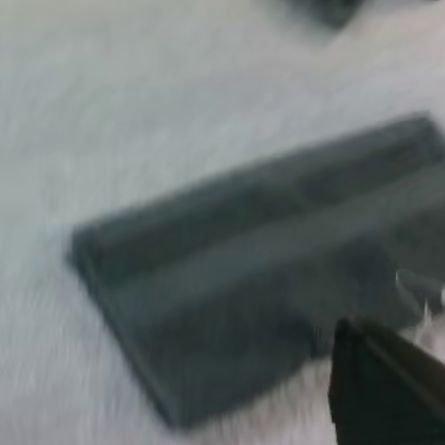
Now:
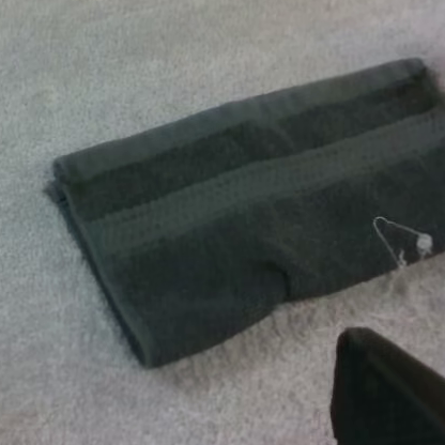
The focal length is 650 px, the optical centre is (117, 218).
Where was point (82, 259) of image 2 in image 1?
[105, 326]
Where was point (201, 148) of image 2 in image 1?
[216, 210]
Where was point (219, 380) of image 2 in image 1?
[249, 442]
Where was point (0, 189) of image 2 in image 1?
[21, 260]
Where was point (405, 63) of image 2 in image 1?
[413, 118]
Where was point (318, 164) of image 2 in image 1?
[334, 220]
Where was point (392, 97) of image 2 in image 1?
[402, 152]
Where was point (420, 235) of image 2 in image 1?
[444, 285]
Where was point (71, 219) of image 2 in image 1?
[91, 286]
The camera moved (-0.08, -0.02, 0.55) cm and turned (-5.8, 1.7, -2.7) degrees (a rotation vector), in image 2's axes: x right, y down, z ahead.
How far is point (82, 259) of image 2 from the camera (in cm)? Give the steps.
In image 1: (105, 326)
Lens distortion: small
Corrected for the turn = (105, 326) rotated by (5.8, -1.7, 2.7) degrees = (82, 258)
Parallax in y = 258 - 259 = -1 px, too small to triangulate
Estimated depth ≈ 37.2 cm
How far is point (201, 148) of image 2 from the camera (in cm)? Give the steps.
In image 1: (216, 210)
Lens distortion: small
Corrected for the turn = (216, 210) rotated by (5.8, -1.7, 2.7) degrees = (199, 148)
Parallax in x = 199 - 201 = -2 px, too small to triangulate
Estimated depth ≈ 41.1 cm
